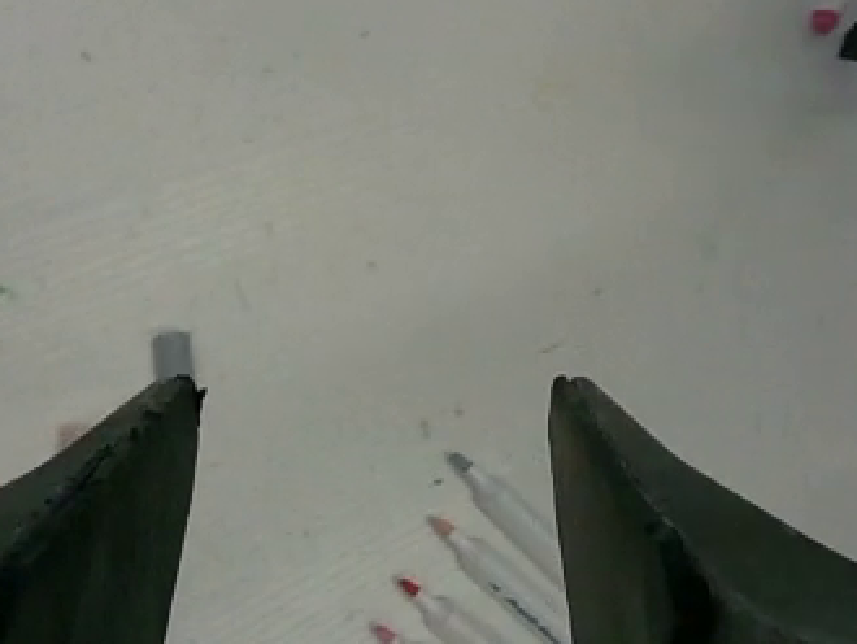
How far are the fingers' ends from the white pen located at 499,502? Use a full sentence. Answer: Distance from the claw tips to the white pen located at 499,502 is estimated at 0.261 metres.
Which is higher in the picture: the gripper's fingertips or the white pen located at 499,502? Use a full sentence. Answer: The gripper's fingertips are higher in the picture.
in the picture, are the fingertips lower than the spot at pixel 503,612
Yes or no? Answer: No.
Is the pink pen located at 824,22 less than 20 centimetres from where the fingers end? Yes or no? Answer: No
